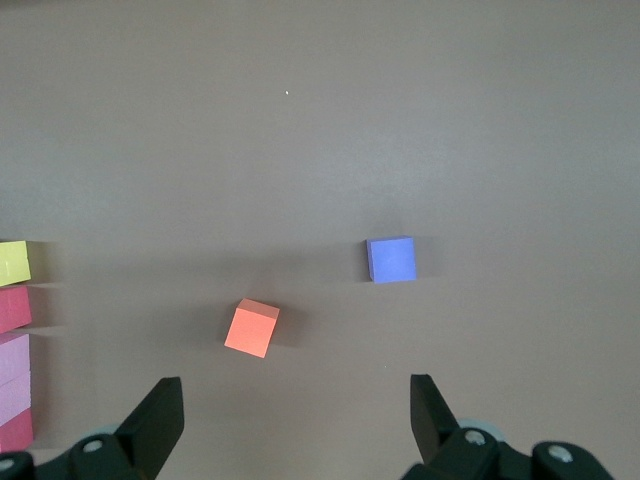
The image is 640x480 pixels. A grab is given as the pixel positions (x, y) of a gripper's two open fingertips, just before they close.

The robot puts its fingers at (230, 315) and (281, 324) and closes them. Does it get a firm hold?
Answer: Yes

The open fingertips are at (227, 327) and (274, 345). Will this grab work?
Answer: Yes

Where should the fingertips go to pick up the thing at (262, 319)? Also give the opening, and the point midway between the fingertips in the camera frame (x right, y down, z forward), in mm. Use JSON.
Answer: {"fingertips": [[228, 318], [279, 334]], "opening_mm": 79, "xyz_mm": [-102, 126, 577]}

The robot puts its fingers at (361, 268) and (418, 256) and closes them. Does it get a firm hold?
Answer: Yes

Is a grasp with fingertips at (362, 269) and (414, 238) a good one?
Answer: Yes

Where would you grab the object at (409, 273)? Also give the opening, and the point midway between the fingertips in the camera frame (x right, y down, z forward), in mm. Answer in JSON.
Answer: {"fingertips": [[363, 261], [416, 255]], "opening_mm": 79, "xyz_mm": [99, 24, 568]}

